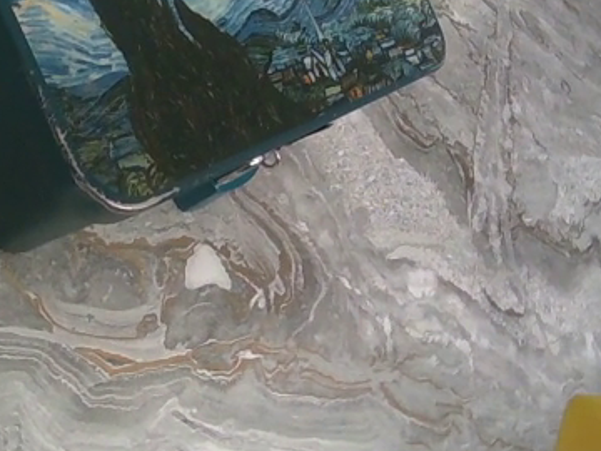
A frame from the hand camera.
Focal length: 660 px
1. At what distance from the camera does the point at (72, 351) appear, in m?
0.208
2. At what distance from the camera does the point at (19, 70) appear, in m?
0.138
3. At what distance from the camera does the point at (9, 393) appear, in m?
0.191
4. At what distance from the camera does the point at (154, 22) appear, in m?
0.163
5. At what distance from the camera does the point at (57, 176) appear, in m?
0.144
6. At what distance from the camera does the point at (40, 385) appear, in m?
0.199
